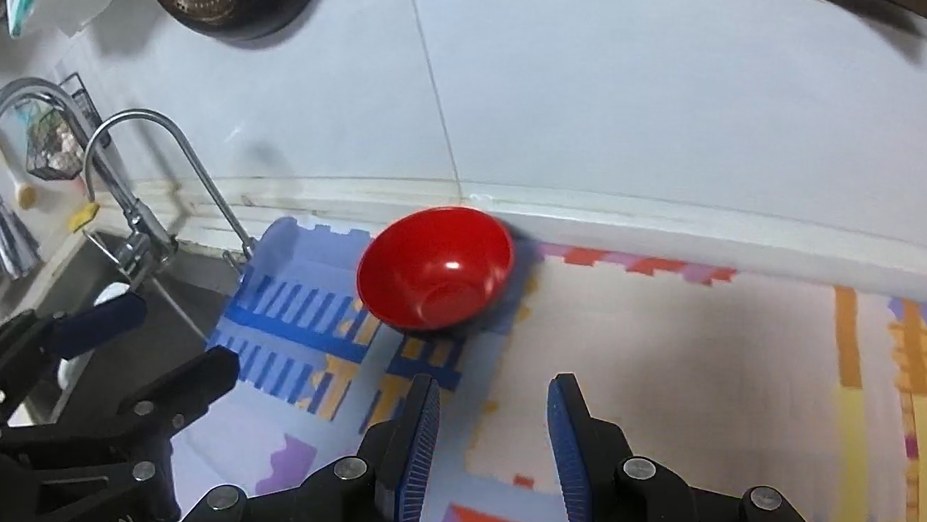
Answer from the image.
- In normalised coordinates running from -1 at the right edge to +1 at the left edge, is the sink tap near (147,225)'s horizontal coordinate positive or negative?
- Positive
- Drag the sink tap horizontally toward the nearest side edge of the frame. Which of its sides is at the back, left or right?
- Right
